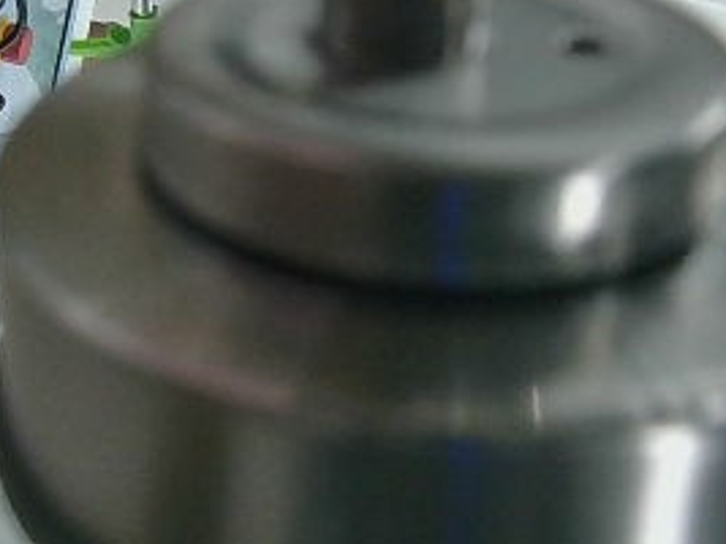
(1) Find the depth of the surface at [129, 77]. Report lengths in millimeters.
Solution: Estimated at 253 millimeters.
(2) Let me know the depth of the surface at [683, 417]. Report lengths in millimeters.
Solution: Estimated at 202 millimeters.
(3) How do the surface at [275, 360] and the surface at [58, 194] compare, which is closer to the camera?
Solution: The surface at [275, 360] is closer to the camera.
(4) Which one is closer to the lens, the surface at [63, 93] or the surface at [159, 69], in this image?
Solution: It's the surface at [159, 69].
